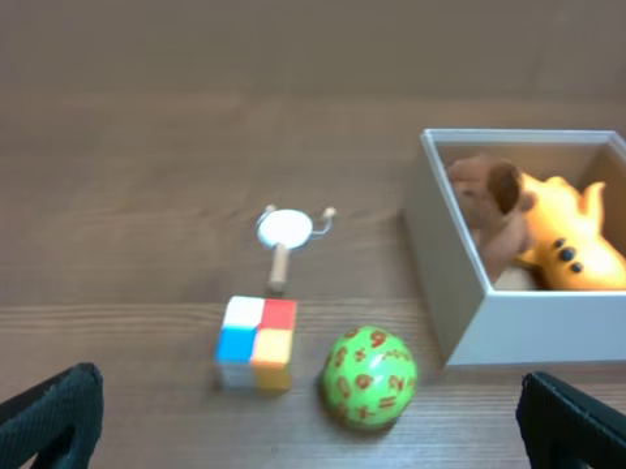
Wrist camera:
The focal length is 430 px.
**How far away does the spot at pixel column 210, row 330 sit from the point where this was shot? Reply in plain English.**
The z-distance from the camera to the spot at pixel column 210, row 330 is 14.1 inches.

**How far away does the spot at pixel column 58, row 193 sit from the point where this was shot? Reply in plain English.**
The z-distance from the camera to the spot at pixel column 58, row 193 is 18.2 inches.

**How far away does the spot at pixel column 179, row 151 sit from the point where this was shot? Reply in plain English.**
The z-distance from the camera to the spot at pixel column 179, row 151 is 20.6 inches.

